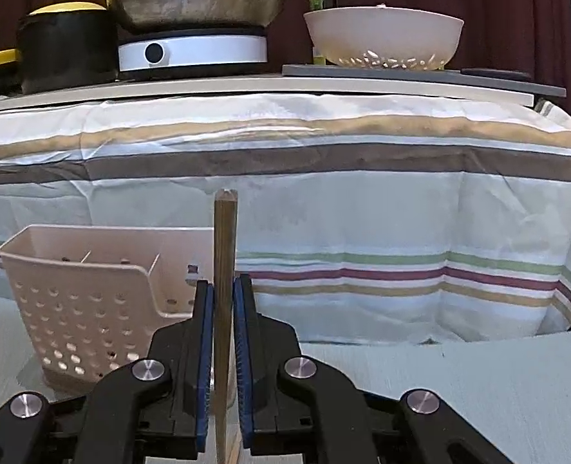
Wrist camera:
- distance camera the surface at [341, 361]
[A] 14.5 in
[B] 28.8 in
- [A]
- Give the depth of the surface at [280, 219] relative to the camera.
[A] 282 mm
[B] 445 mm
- [B]
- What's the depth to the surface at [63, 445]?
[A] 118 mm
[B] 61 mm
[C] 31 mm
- [B]
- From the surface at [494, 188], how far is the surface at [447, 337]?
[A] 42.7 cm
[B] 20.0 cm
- [B]
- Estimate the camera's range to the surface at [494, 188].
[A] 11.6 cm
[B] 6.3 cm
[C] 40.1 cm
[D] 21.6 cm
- [C]
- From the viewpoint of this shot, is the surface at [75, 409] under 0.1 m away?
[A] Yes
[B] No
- [A]
